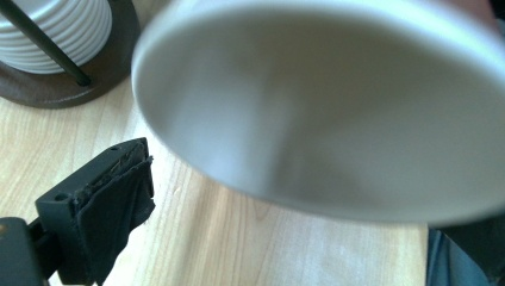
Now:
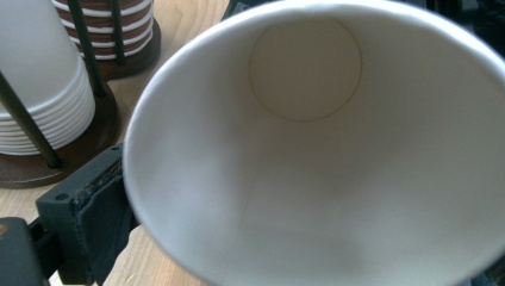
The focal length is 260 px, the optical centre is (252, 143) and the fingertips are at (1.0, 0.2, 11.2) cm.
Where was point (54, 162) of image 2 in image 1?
[82, 79]
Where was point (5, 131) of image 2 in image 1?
[16, 45]
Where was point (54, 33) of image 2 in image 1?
out of view
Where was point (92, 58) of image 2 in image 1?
out of view
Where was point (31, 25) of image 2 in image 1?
out of view
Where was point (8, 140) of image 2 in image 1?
[24, 55]
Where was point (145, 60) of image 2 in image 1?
out of view
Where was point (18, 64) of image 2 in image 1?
out of view
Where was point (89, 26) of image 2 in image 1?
out of view
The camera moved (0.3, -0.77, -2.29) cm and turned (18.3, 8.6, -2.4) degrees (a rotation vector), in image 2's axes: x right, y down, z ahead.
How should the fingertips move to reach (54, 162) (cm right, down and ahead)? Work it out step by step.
Match in image 1: (82, 79)
Lens distortion: small
With the camera's turn undone = (82, 79) rotated by (-18.3, -8.6, 2.4) degrees = (28, 152)
Disparity in x = 28 - 54 = -26 px
Pixels from centre = 28 - 252 = -224 px
Depth = (focal length * move right - pixels from centre * move ahead) / disparity = (260 * 0.3 - (-224) * (-2.29)) / (-26) = (78 - 512.96) / (-26) = -434.96 / (-26) = 16.7 cm
Right of the camera ≈ -12.9 cm
Down from the camera ≈ 1.3 cm
Offset = (right, down, depth) - fingertips = (-12.9, 1.3, 16.7) - (1.0, 0.2, 11.2) = (-13.9, 1.1, 5.5) cm
Between the fingers? no
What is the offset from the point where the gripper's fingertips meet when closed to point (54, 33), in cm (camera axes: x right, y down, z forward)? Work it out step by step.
Match in image 1: out of view, so can't triangulate
Estimated depth ≈ 13.5 cm
Right of the camera = (x - centre x) * depth / focal length = (54 - 252) * 13.5 / 260 = -10.3 cm
Down from the camera = (y - centre y) * depth / focal length = (33 - 143) * 13.5 / 260 = -5.7 cm
Offset = (right, down, depth) - fingertips = (-10.3, -5.7, 13.5) - (1.0, 0.2, 11.2) = (-11.3, -5.9, 2.3) cm
Between the fingers? no
